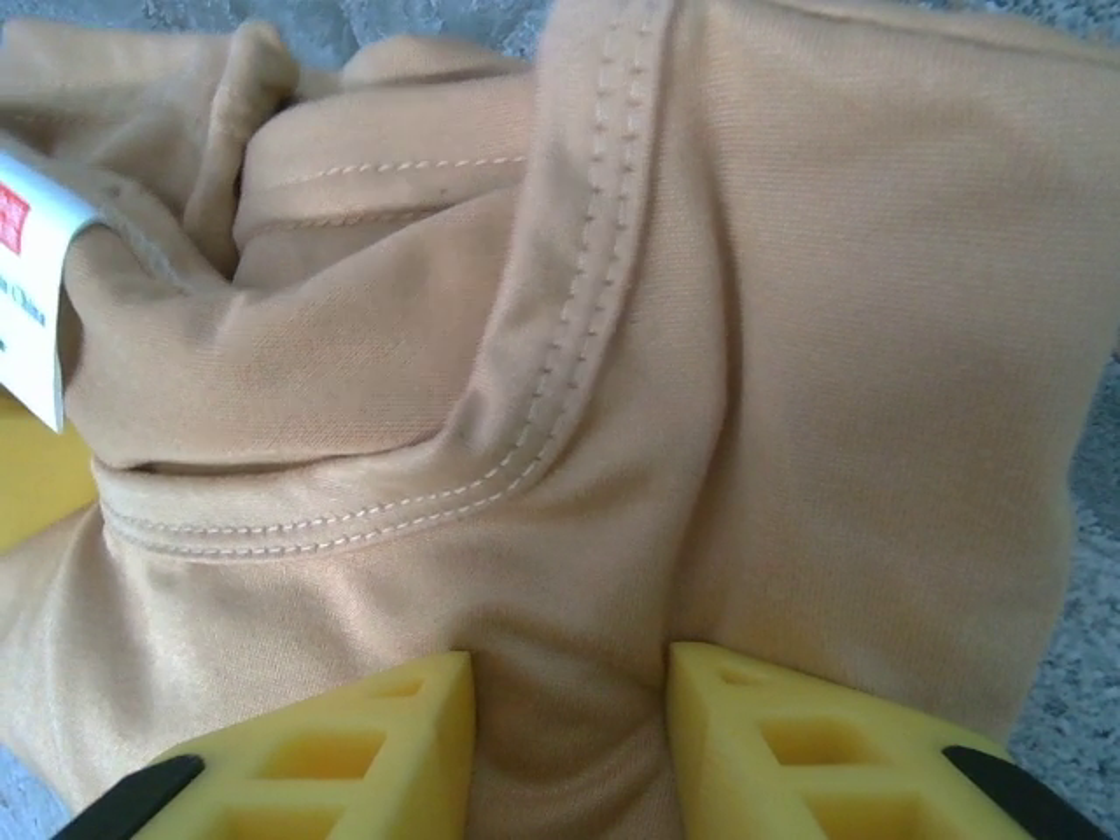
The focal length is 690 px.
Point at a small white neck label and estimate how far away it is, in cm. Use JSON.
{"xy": [44, 214], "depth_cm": 9.1}
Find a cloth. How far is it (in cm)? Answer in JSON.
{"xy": [697, 324], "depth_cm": 8.2}
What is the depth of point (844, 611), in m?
0.08
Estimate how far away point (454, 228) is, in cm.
9.0
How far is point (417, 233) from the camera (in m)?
0.09
